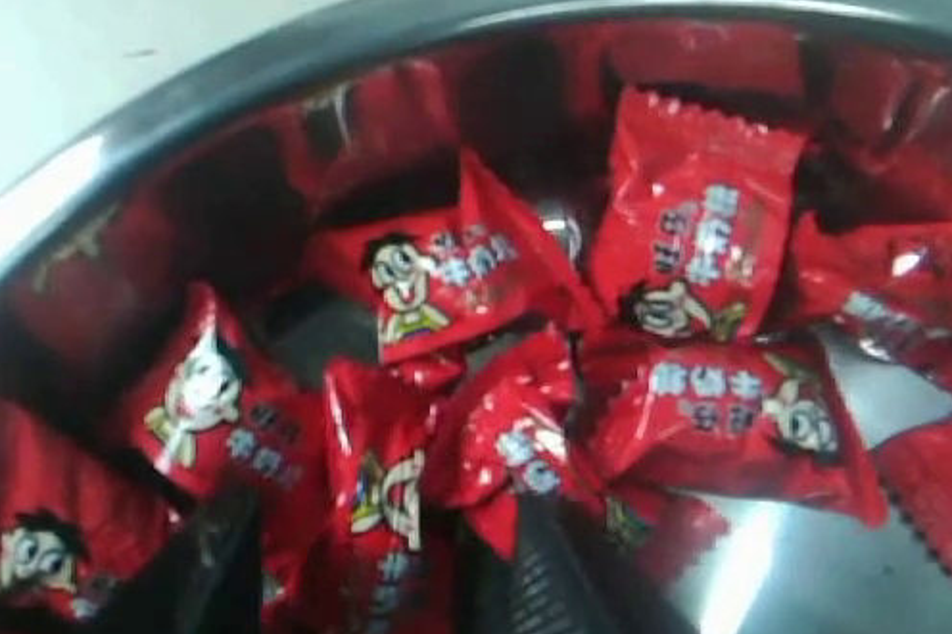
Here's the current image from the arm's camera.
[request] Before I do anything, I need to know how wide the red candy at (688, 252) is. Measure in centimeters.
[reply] approx. 2.2cm
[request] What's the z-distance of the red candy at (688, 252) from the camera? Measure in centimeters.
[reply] approx. 12.5cm
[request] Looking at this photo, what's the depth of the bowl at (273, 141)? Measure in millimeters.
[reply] approx. 118mm
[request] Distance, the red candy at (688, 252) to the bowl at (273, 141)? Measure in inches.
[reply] approx. 2.2in
